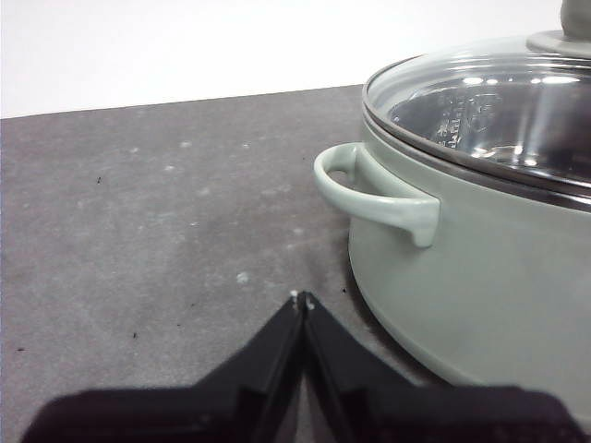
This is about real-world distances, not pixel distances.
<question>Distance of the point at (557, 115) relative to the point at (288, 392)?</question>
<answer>~32.7 cm</answer>
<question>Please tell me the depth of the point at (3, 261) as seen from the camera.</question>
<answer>~35.4 cm</answer>
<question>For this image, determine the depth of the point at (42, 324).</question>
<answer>~29.2 cm</answer>
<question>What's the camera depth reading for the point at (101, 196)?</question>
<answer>~44.3 cm</answer>
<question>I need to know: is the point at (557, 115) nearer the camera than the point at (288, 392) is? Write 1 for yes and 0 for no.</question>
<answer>0</answer>
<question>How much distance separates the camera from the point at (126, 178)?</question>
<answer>~47.4 cm</answer>
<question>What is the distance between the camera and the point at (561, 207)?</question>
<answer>~14.7 cm</answer>
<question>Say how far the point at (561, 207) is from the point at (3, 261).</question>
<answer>~40.2 cm</answer>
